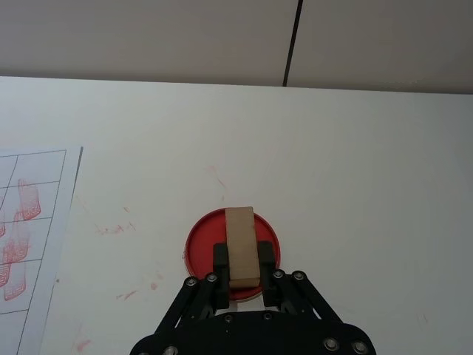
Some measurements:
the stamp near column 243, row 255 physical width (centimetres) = 1.7
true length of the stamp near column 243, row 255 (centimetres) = 4.9
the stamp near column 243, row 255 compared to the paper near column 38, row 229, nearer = stamp
